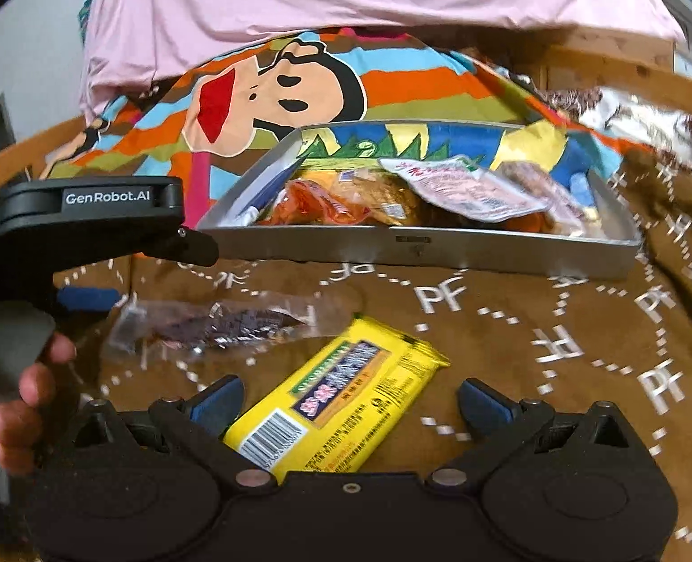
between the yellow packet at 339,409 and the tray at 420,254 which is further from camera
tray
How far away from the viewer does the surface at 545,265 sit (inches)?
7.8
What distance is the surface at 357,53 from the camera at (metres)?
0.525
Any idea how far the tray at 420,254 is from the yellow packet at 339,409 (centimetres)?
12.7
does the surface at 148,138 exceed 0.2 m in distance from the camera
Yes
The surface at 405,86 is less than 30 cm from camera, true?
No
